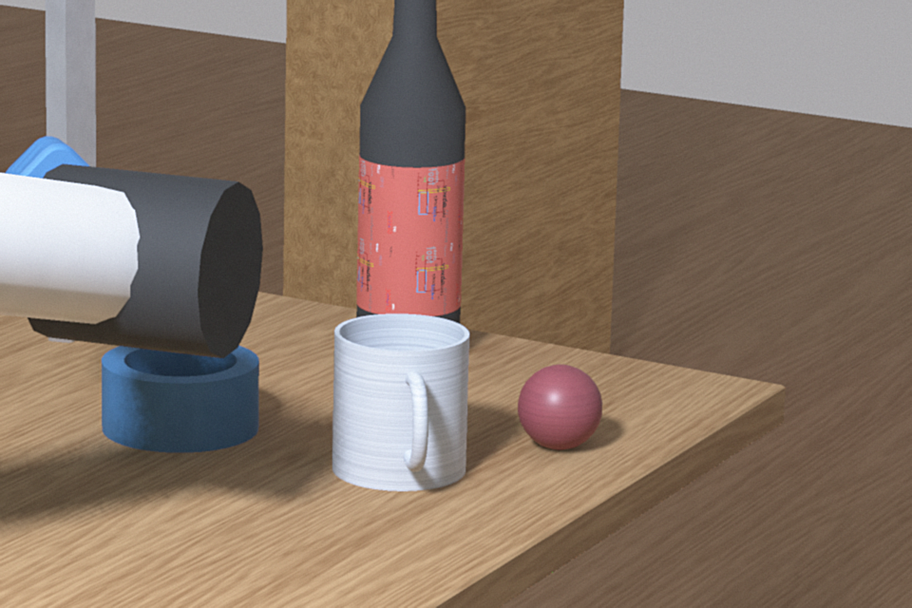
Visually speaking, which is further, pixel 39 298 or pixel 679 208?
pixel 679 208

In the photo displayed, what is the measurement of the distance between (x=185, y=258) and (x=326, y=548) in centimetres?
21.9

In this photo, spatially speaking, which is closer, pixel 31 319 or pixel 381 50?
pixel 31 319

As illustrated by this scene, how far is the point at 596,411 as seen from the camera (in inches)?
82.21

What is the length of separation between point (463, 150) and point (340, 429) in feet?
1.006

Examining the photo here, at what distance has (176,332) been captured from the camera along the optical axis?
1.824 m

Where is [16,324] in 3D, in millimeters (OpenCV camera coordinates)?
(-329, 15, 2361)

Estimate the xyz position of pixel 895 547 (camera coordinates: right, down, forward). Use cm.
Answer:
(57.5, 31.9, 412.9)

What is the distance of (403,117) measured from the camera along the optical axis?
7.292ft

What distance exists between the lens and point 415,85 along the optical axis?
2.225m

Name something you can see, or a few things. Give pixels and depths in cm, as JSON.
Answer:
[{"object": "ball", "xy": [560, 407], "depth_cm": 207.6}]

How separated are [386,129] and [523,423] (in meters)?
0.261

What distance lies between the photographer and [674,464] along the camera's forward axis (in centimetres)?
210.8

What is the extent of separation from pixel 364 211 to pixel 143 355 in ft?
0.697

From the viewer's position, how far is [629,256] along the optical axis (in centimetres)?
552.7

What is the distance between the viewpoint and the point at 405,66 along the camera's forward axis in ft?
7.309

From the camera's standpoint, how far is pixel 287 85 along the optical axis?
4.209 meters

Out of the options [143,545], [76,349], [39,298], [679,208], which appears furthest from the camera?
[679,208]
